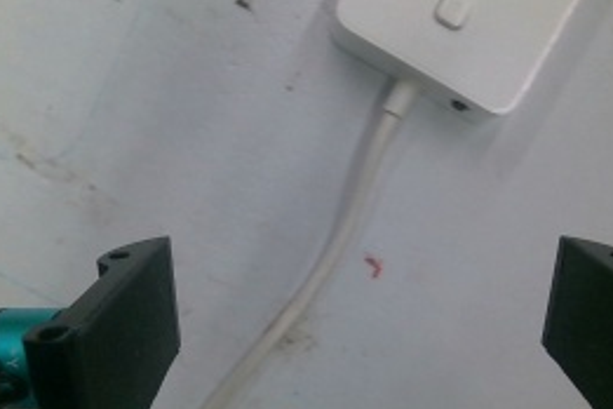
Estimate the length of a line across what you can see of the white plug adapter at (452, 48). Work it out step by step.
Actual size ≈ 8.4 cm
Edges: (346, 48), (550, 48)
Size in the image = 550 - 346 = 204 px
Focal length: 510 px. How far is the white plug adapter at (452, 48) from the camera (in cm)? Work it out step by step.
Depth = focal length · actual size / size in the image = 510 · 8.4 / 204 = 21.0 cm
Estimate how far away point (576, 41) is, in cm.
23.4
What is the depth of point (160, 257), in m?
0.104
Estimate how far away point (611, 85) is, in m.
0.237
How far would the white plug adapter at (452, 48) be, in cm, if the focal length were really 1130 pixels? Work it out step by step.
Depth = focal length · actual size / size in the image = 1130 · 8.4 / 204 = 46.5 cm
